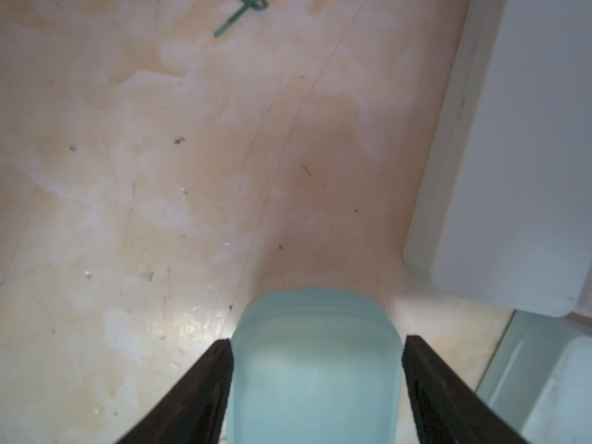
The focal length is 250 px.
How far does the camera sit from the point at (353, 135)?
approximately 0.101 meters
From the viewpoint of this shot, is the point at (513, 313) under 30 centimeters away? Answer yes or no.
yes
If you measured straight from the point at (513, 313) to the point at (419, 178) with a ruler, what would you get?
approximately 0.082 meters
